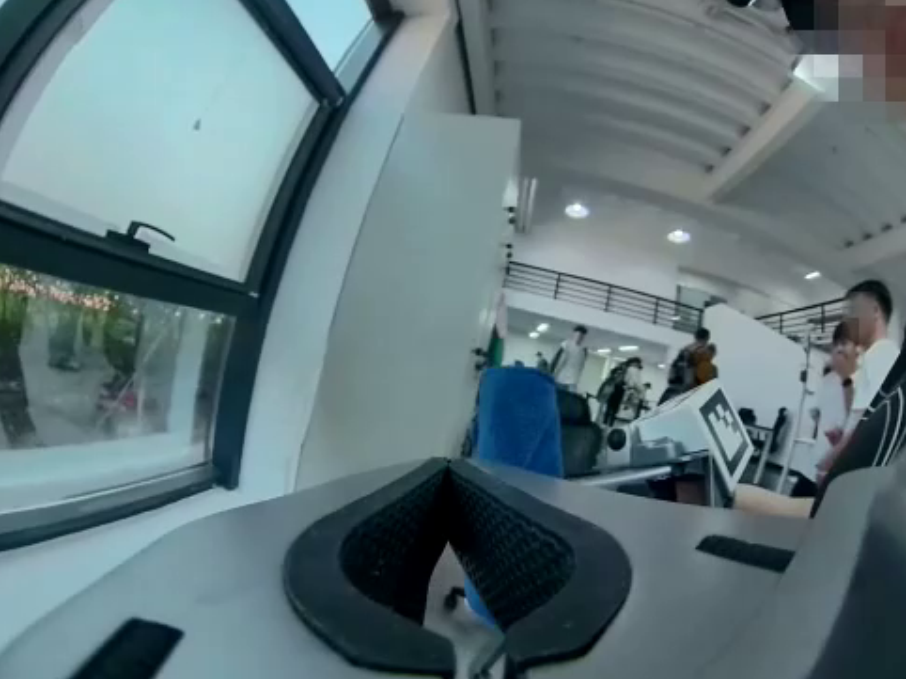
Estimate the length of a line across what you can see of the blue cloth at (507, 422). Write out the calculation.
True size ≈ 4.0 cm
Endpoints: (478, 422), (559, 422)
Size in the image = 559 − 478 = 81 px
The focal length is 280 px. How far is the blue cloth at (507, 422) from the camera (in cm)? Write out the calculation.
Distance from the camera = focal length × true size / size in the image = 280 × 4.0 / 81 = 13.8 cm
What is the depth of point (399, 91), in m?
0.904
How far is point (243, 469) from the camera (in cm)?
84.0
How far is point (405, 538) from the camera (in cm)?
7.8
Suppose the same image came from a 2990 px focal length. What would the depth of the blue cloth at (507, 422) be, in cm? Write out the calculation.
Distance from the camera = focal length × true size / size in the image = 2990 × 4.0 / 81 = 147.7 cm
